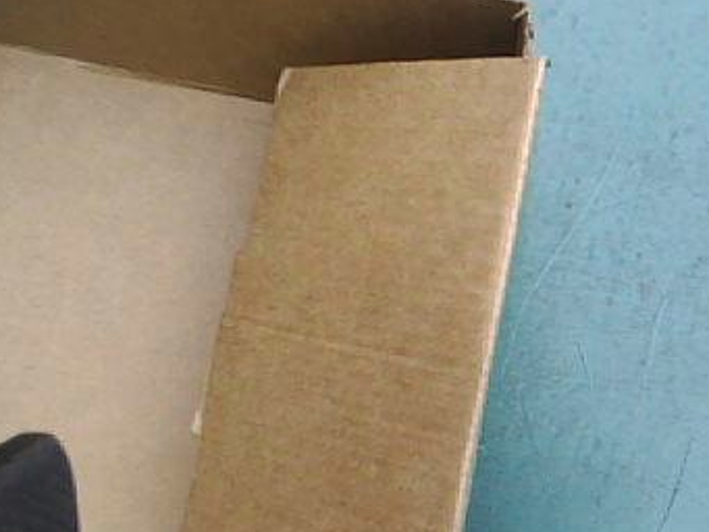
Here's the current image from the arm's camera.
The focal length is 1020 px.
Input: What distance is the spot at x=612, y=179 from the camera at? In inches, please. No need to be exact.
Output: 15 in
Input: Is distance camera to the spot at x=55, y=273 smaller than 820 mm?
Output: yes
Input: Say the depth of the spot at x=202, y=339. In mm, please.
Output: 372 mm
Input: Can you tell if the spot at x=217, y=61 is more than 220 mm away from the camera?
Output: yes
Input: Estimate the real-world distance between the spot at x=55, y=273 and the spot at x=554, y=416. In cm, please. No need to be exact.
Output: 18 cm
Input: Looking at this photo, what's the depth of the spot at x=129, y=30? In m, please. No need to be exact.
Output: 0.35 m
